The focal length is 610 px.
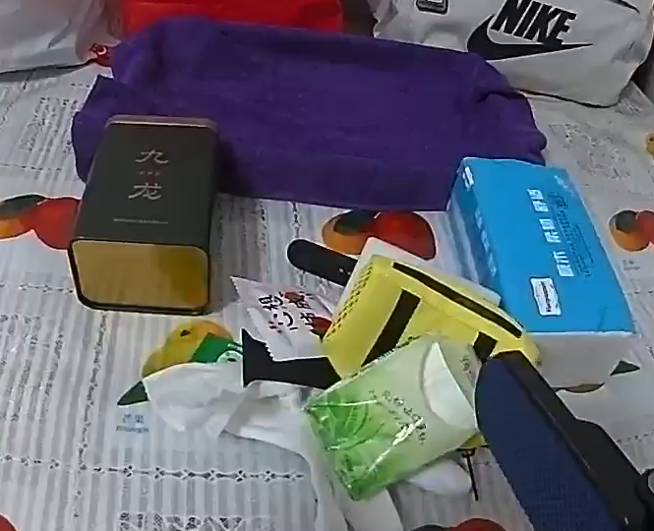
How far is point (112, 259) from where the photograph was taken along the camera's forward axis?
1.051 ft

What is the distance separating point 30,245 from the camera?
373mm

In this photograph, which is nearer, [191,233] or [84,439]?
[84,439]

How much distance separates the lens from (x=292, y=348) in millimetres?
306

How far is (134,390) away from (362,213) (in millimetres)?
213

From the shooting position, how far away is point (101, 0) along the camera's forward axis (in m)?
0.537

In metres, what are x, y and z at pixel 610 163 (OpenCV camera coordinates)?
(0.284, -0.090, 0.547)

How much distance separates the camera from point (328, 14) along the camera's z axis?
22.36 inches

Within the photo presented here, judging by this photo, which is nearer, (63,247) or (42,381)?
(42,381)

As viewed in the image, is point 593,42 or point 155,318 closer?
point 155,318

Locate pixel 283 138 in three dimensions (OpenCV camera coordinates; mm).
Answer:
(-35, -104, 486)

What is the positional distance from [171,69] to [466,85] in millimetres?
285

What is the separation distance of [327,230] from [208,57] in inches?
8.98

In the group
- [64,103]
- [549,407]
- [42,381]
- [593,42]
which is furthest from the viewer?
[593,42]

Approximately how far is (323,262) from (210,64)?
25.7 cm

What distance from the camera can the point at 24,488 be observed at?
26.4cm

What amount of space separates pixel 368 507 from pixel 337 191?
0.235 m

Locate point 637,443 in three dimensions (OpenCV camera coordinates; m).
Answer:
(0.199, 0.117, 0.337)

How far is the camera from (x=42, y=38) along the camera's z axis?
0.479 m

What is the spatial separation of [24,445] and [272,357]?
0.139m

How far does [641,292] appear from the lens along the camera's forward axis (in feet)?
1.417

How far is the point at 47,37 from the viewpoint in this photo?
481 mm

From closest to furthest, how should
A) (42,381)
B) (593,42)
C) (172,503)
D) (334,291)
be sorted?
(172,503), (42,381), (334,291), (593,42)
